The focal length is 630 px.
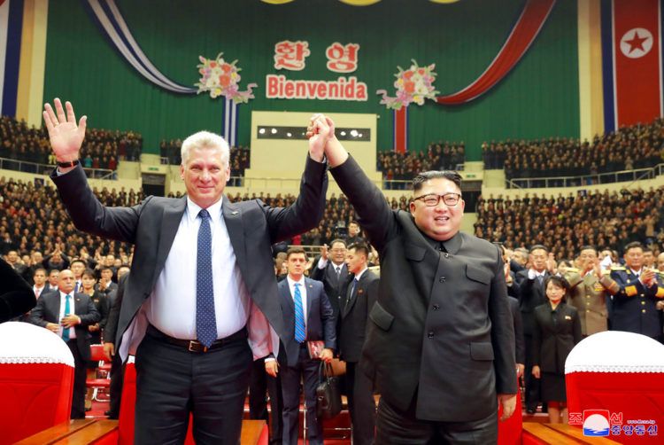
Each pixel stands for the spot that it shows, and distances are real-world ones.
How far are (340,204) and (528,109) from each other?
881 centimetres

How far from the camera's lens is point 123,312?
2049 millimetres

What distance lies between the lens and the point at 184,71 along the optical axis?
23.5m

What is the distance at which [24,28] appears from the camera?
21000mm

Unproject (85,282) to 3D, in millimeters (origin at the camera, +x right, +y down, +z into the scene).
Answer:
(-2833, 687, 7277)

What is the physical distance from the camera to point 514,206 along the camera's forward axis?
61.1 feet

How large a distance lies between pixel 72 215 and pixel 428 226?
120 centimetres

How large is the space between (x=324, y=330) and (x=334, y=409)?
0.66 m

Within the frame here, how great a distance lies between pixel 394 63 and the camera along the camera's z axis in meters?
23.7

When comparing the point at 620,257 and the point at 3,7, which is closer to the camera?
the point at 620,257

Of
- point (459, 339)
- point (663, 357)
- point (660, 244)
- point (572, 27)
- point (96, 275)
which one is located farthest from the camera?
point (572, 27)

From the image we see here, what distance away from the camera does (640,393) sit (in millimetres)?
2701

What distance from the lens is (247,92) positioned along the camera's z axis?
76.7ft

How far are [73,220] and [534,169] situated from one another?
64.9ft

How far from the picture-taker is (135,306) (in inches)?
79.6

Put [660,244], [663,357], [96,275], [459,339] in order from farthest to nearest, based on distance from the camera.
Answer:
[660,244]
[96,275]
[663,357]
[459,339]

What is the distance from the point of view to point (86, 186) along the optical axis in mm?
2023

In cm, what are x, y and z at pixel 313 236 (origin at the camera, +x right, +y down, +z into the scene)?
(-51, 39, 1781)

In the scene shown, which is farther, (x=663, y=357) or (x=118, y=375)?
(x=118, y=375)

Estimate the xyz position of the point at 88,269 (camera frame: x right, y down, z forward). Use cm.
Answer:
(-282, 55, 734)

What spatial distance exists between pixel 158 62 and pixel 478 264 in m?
23.1

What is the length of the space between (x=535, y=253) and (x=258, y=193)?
1481 cm

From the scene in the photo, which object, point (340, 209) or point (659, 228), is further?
point (340, 209)
